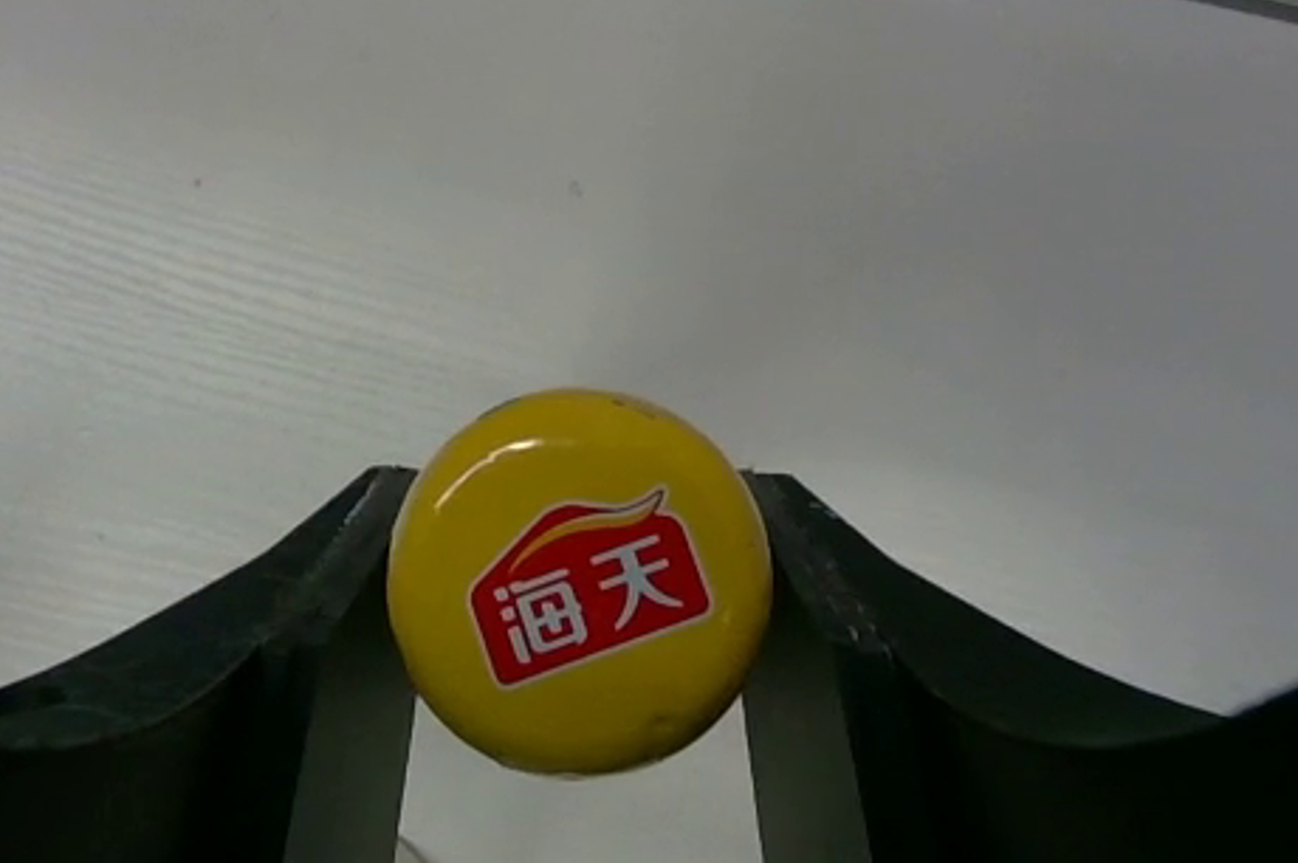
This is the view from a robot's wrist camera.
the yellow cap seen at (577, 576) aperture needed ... 3 cm
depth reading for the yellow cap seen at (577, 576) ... 10 cm
